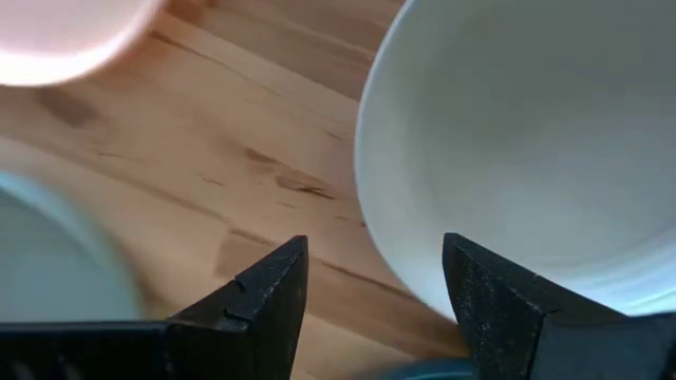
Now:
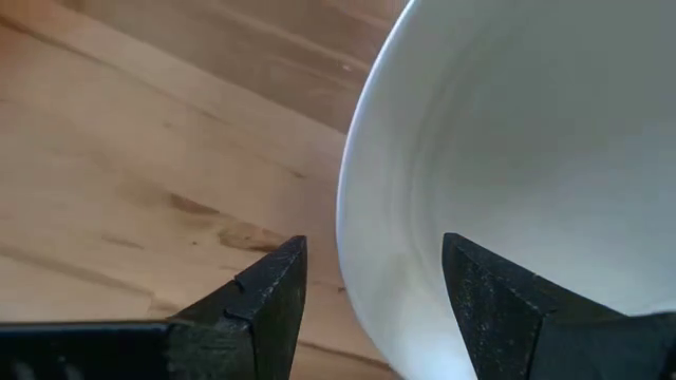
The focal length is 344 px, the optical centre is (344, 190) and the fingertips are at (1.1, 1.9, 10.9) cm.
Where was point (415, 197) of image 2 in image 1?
[417, 159]
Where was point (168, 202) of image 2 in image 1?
[245, 154]
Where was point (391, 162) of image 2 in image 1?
[397, 132]
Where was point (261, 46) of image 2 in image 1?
[312, 46]
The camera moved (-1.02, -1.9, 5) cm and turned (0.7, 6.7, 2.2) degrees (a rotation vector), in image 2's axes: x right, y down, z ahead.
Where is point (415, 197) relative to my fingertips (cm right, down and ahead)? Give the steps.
Same point in image 1: (417, 159)
Lens distortion: small
Without the rotation = (417, 159) rotated by (-0.7, -6.7, -2.2) degrees = (375, 162)
Shift in x = 375 - 415 = -40 px
Pixels from centre = 375 - 344 = 31 px
Depth = (focal length * move right - pixels from centre * move ahead) / shift = (344 * (-1.02) - 31 * 5) / (-40) = (-350.88 - 155) / (-40) = -505.88 / (-40) = 12.6 cm
Right of the camera = (x - centre x) * depth / focal length = (415 - 344) * 12.6 / 344 = 2.6 cm
Down from the camera = (y - centre y) * depth / focal length = (197 - 190) * 12.6 / 344 = 0.3 cm
From the fingertips = (right, down, depth) - fingertips = (2.6, 0.3, 12.6) - (1.1, 1.9, 10.9) = (1.5, -1.6, 1.7) cm
Between the fingers? no
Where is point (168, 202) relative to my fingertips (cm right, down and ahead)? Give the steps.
Same point in image 1: (245, 154)
Lens distortion: small
Without the rotation = (245, 154) rotated by (-0.7, -6.7, -2.2) degrees = (199, 162)
Shift in y = 162 - 202 = -40 px
Pixels from centre = 162 - 190 = -28 px
Depth = (focal length * move down - pixels from centre * move ahead) / shift = (344 * (-1.9) - (-28) * 5) / (-40) = (-653.6 - (-140)) / (-40) = -513.6 / (-40) = 12.8 cm
Right of the camera = (x - centre x) * depth / focal length = (168 - 344) * 12.8 / 344 = -6.5 cm
Down from the camera = (y - centre y) * depth / focal length = (202 - 190) * 12.8 / 344 = 0.4 cm
From the fingertips = (right, down, depth) - fingertips = (-6.5, 0.4, 12.8) - (1.1, 1.9, 10.9) = (-7.6, -1.5, 1.9) cm
Between the fingers? no
